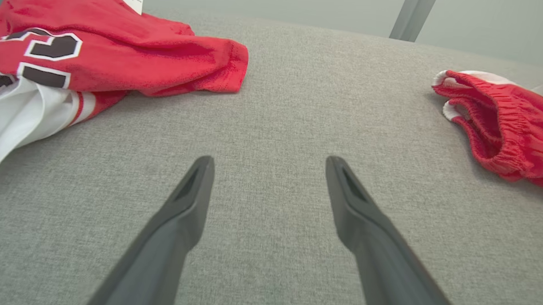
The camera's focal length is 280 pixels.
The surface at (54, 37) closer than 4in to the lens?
No
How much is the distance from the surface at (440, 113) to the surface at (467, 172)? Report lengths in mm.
~75mm
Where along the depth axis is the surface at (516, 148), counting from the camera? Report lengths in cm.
~20.9cm
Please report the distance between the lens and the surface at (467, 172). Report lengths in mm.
~228mm
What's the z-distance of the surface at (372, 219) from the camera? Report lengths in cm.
~7.7cm
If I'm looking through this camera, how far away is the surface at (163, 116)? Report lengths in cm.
~22.5cm
